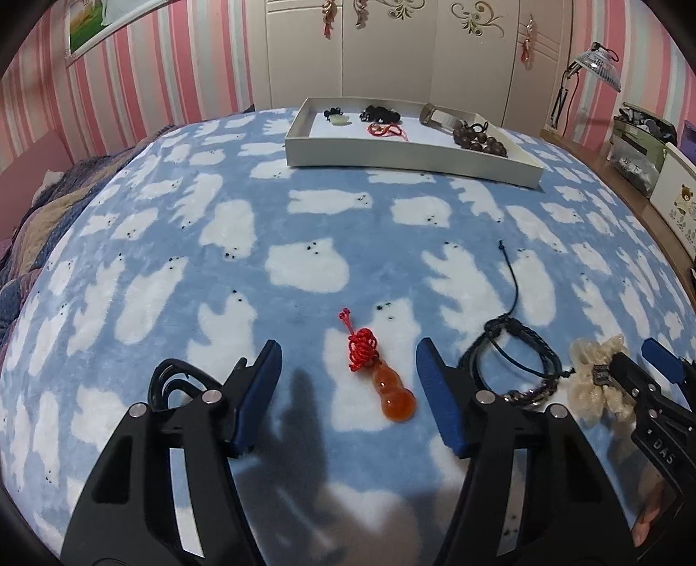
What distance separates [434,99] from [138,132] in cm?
207.3

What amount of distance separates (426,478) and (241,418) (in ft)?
0.30

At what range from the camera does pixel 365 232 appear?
8.11 inches

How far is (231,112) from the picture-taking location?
144.7cm

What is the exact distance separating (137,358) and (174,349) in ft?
0.10

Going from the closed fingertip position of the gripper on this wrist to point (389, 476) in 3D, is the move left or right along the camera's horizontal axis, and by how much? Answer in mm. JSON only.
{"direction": "right", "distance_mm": 19}

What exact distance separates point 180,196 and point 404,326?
0.26 meters

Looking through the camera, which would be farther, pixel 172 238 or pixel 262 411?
pixel 172 238

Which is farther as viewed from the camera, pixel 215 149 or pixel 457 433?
pixel 215 149

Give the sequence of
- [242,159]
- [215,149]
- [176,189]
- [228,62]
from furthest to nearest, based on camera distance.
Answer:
1. [228,62]
2. [215,149]
3. [242,159]
4. [176,189]

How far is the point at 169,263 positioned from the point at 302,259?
0.11m

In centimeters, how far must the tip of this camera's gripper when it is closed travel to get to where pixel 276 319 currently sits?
4.9

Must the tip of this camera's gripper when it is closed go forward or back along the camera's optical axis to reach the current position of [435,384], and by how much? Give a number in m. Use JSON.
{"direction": "back", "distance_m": 0.042}

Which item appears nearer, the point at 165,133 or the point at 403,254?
the point at 403,254

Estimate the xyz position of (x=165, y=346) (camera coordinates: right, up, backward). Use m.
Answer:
(-0.114, -0.043, -0.136)

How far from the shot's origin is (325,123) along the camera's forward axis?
380mm

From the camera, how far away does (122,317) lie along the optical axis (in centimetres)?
14.5

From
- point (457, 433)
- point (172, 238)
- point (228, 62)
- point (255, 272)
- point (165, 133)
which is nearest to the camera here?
point (457, 433)

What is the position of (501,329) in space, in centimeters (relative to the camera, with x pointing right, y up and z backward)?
(9.7, -3.2, -14.6)

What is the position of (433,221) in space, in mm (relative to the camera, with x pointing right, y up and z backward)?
(74, 48, -219)

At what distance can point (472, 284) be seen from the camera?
0.573 ft

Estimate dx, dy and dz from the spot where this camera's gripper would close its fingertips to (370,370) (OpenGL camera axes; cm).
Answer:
(1.2, -1.4, -0.5)

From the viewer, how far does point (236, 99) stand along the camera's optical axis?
137.7cm

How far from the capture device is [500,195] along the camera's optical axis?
0.861 feet

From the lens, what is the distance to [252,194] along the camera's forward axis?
0.24m

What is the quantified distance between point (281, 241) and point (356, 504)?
17.7cm

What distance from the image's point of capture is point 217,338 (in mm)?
143
